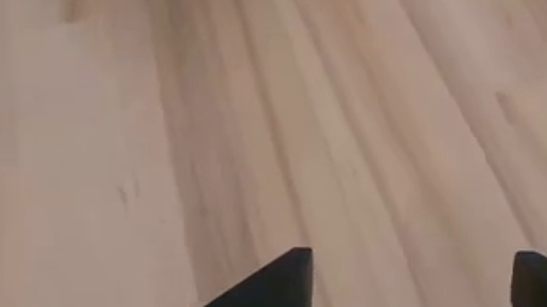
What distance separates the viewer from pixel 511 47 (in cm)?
30.0

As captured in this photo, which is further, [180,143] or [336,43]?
[336,43]

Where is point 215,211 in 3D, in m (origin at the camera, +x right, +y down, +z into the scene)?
(-0.025, 0.027, 0.264)

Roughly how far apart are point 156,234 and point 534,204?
6.93 inches

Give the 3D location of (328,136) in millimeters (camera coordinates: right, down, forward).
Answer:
(28, -8, 280)

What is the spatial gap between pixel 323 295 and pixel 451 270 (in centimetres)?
5.8

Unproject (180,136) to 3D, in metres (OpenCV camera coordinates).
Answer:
(-0.044, -0.008, 0.288)

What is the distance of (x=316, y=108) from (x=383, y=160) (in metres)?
0.045

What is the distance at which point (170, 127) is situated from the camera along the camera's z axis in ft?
0.955

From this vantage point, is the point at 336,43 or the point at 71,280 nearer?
the point at 71,280

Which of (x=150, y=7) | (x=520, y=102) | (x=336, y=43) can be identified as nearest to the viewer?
(x=520, y=102)

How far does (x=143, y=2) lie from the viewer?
0.340 m

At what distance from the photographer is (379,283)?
238 millimetres

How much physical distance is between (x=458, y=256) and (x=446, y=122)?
7.3 centimetres

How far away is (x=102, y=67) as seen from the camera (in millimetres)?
316

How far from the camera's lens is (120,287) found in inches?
9.81

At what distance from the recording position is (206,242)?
0.256 m

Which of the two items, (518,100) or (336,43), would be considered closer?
(518,100)

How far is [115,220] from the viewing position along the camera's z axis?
26.7 centimetres

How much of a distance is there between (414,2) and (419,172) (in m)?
0.115

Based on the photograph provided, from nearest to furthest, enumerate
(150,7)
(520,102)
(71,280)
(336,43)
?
(71,280)
(520,102)
(336,43)
(150,7)

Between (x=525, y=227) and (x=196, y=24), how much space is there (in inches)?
8.20

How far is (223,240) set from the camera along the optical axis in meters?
0.256
